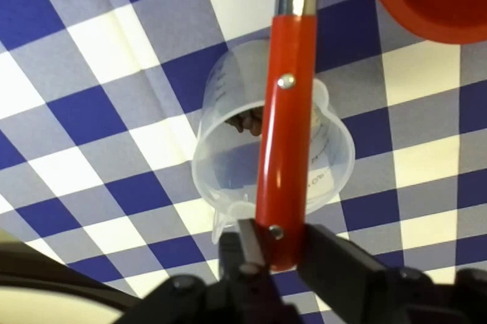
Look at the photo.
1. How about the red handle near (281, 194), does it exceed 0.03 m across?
No
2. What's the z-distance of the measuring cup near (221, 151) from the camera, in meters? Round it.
0.34 m
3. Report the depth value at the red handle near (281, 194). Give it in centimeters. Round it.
16 cm
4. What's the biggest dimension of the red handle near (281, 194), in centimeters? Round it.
9 cm
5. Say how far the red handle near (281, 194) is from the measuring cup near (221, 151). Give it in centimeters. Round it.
19 cm
